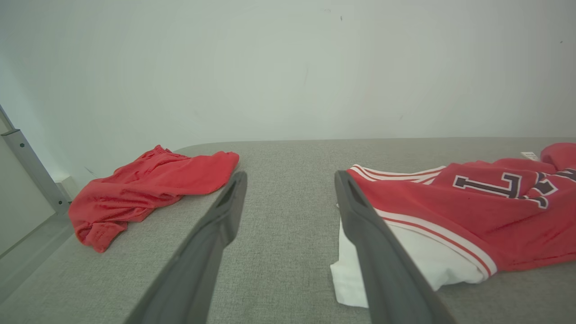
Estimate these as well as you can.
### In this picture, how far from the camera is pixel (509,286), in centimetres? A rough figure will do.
19 cm.

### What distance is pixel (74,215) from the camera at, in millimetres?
271 mm.

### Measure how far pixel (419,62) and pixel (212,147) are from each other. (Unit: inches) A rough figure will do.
22 in.

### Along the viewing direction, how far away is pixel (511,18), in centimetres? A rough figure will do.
49 cm.

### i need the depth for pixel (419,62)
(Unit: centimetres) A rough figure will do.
55 cm.

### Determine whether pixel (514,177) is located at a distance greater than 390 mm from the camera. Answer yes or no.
No.

